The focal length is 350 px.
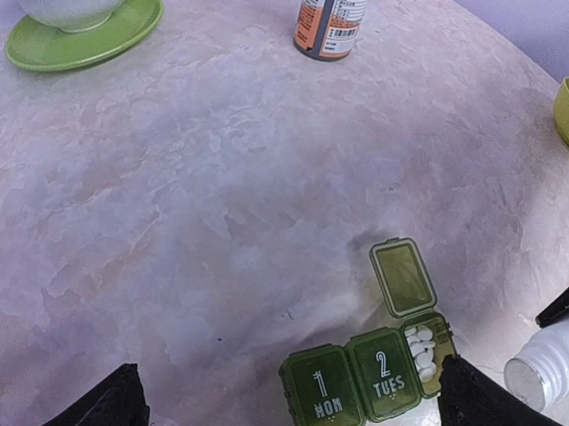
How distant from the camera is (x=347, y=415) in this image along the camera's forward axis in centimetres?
12.9

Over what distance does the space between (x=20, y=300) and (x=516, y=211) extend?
343 millimetres

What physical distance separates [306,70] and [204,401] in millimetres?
249

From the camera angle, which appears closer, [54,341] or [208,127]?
[54,341]

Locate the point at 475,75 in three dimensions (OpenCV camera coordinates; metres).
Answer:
(0.216, -0.155, 0.335)

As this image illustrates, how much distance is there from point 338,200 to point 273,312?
8.1 cm

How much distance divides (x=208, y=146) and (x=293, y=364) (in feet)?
0.46

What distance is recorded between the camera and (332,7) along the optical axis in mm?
237

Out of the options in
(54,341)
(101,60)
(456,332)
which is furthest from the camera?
(101,60)

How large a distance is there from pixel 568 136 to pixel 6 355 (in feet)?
1.72

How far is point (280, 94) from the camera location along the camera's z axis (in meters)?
0.25

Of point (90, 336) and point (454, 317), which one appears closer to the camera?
point (90, 336)

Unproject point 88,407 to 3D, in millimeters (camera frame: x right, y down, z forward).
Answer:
(-47, 47, 66)

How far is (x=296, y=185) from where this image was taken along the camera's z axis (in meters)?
0.21

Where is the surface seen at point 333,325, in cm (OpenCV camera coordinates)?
(2.5, 5.8, 17.3)

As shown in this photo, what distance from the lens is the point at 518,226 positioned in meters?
0.23

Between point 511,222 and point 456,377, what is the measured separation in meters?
0.20

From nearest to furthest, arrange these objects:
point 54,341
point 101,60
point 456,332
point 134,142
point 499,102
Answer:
point 54,341 < point 456,332 < point 134,142 < point 101,60 < point 499,102

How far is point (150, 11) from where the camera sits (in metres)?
0.27

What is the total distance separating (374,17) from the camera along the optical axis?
355mm

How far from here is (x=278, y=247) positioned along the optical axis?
0.19 meters

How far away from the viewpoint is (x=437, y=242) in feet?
0.69

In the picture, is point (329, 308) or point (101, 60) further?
point (101, 60)
